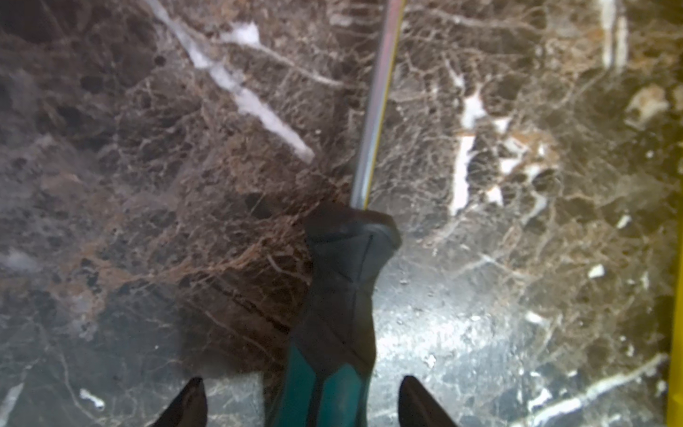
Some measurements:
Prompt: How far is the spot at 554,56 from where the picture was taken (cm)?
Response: 11.4 cm.

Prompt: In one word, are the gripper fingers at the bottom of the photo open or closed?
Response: Open

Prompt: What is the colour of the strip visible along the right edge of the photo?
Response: Yellow

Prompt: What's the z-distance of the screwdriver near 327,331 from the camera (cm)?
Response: 8.5 cm.

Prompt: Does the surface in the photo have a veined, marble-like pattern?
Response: Yes, the surface has a veined, marble-like pattern.

